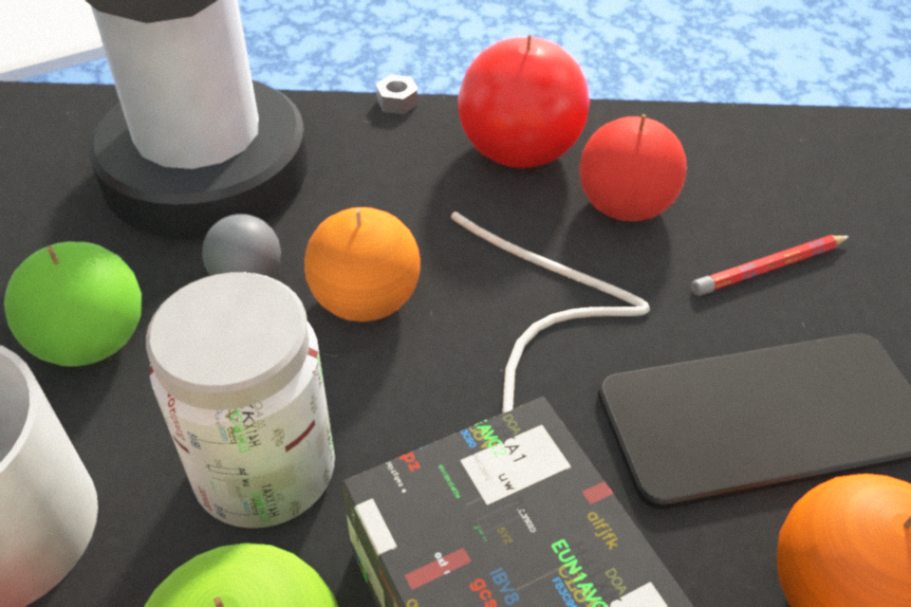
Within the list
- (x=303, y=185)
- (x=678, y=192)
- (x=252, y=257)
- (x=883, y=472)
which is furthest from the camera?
(x=303, y=185)

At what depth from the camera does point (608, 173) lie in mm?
510

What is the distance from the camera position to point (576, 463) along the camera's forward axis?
13.98 inches

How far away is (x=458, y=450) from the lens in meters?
0.358

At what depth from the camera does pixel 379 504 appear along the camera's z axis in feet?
1.119

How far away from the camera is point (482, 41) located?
216.2 cm

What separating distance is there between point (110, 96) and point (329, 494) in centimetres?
37.0

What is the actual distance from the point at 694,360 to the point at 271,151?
0.906ft

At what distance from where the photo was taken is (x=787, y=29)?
222.4 cm

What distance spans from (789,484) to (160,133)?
38.6 centimetres

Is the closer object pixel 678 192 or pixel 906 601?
pixel 906 601

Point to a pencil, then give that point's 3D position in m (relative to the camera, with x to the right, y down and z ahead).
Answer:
(765, 265), at (0.181, -0.022, 0.512)

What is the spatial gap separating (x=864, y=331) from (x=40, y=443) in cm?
42.0

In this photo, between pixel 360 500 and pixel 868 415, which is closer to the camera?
pixel 360 500

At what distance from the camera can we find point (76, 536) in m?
0.384

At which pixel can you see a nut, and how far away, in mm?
[397, 94], 611 mm

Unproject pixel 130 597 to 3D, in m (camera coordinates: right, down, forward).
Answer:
(-0.141, 0.128, 0.379)

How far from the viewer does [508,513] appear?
13.36 inches

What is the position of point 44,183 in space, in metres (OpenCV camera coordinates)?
(-0.264, -0.077, 0.561)
